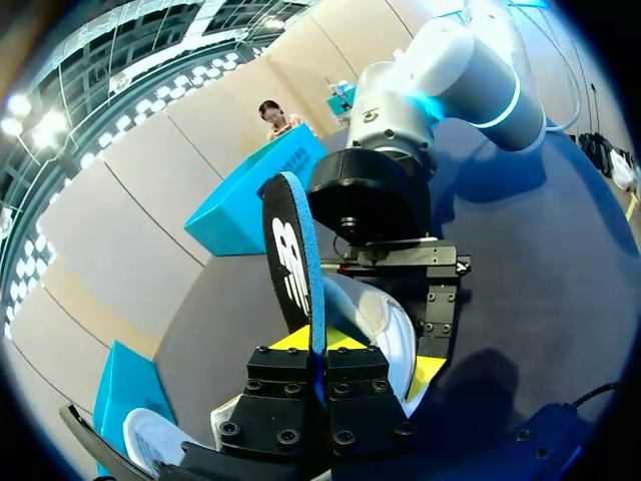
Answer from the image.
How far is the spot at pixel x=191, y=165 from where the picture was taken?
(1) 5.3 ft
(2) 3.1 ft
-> 1
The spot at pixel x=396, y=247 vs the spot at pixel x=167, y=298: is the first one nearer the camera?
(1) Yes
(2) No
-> 1
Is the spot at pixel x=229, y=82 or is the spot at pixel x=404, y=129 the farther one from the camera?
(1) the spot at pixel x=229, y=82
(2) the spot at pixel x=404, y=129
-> 1
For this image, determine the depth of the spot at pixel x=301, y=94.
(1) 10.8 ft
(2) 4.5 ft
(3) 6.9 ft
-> 3
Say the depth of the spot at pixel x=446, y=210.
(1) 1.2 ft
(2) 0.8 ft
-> 2
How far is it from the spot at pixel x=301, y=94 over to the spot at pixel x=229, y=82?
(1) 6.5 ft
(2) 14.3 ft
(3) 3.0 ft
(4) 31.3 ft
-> 3
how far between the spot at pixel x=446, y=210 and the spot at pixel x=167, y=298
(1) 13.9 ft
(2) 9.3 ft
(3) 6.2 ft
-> 3
